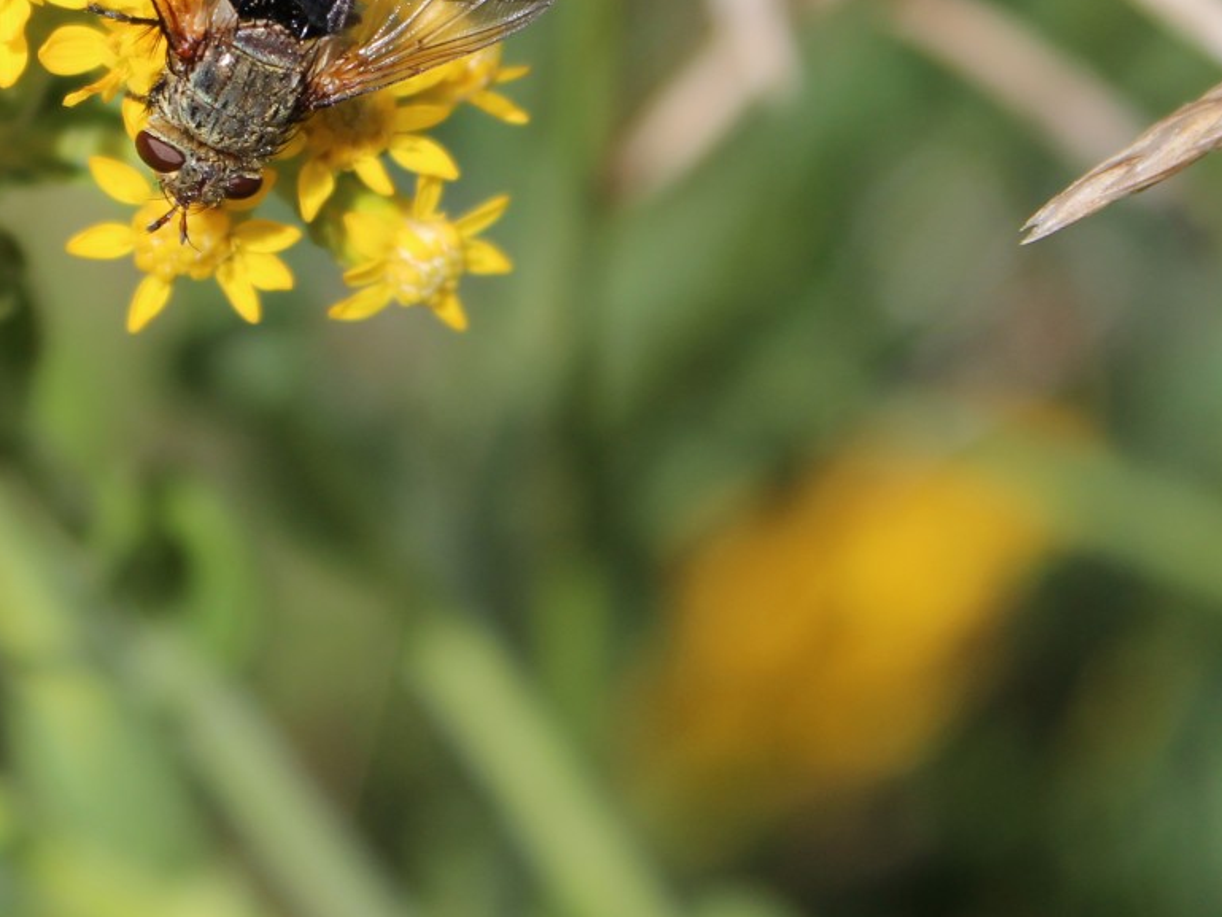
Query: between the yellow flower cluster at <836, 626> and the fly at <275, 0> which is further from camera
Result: the yellow flower cluster
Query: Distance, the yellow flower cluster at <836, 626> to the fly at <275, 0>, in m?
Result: 0.078 m
